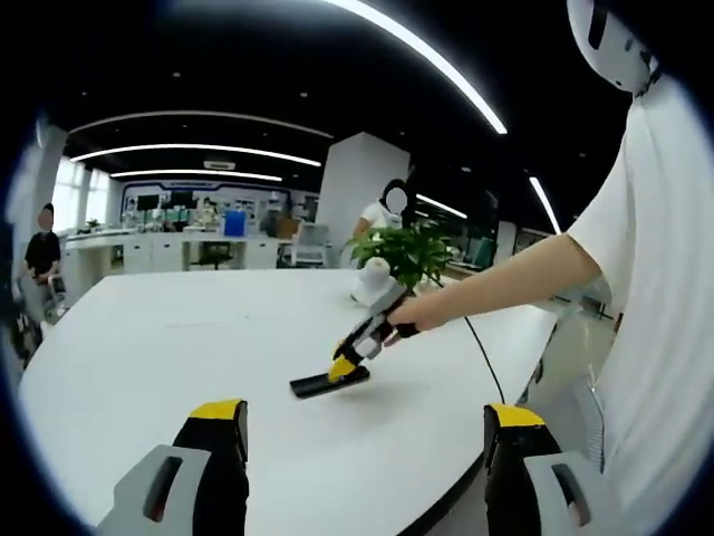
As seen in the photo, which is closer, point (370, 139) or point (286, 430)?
point (286, 430)

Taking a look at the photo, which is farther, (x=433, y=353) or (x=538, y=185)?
(x=538, y=185)

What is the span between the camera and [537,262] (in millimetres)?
248

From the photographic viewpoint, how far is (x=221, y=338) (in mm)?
439

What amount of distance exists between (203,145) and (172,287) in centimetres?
398.7

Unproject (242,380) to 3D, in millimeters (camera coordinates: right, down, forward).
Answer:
(-216, 157, 339)

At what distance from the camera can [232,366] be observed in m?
0.363

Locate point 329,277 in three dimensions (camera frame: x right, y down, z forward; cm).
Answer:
(-19.8, -5.1, 116.6)

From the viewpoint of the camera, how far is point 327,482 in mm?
196

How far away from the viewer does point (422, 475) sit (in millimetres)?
220

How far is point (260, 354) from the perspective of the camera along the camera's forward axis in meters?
0.427

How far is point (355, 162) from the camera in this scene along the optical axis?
287.0 cm

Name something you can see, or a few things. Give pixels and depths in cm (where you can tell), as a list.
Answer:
- white table (167, 335)
- thin dark cable (486, 360)
- black remote (329, 384): 36.7 cm
- green plant (407, 248): 75.9 cm

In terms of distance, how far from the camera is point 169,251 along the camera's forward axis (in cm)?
174.1

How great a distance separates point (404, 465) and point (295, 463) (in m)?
0.136

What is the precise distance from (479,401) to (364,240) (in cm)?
63.5

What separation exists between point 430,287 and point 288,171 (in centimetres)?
502.6

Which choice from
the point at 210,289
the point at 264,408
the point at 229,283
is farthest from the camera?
the point at 229,283
